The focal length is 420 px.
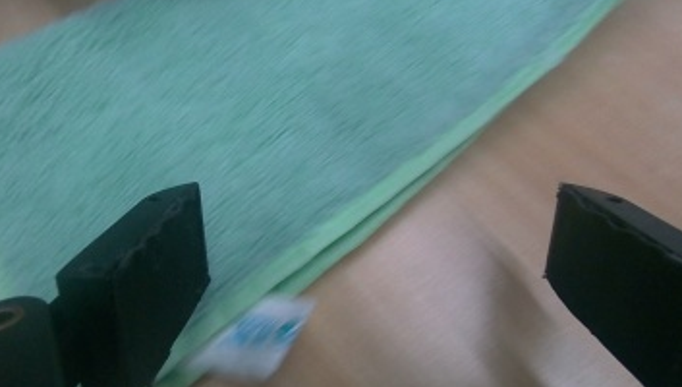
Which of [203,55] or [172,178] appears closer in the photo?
[172,178]

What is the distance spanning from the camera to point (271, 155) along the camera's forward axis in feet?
0.420

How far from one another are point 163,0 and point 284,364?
5.20 inches

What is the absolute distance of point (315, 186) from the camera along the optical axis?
0.124 meters

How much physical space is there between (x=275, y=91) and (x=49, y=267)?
80 millimetres

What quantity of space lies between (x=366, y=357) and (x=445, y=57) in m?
0.098

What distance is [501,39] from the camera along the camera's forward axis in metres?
0.142

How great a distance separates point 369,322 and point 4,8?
19.0 centimetres

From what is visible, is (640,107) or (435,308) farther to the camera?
(640,107)

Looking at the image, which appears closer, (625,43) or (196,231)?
(196,231)

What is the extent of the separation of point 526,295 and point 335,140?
0.227ft

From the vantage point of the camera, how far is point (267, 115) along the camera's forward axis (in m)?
0.134

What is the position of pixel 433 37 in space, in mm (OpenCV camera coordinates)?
(32, -54, 143)

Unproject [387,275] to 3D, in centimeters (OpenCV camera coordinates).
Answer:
(1.3, 2.2, 11.6)

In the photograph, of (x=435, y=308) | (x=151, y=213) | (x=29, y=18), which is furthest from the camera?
(x=29, y=18)

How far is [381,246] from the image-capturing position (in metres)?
0.119

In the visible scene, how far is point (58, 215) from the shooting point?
122mm

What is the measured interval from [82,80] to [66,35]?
2.0cm

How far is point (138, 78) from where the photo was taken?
140 mm

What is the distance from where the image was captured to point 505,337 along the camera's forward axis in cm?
10.8

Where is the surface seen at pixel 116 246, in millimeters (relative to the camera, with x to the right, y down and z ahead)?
(-35, 8, 66)

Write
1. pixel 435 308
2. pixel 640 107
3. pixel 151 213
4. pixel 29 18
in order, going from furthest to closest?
pixel 29 18 → pixel 640 107 → pixel 435 308 → pixel 151 213

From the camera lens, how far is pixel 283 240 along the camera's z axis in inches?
4.64
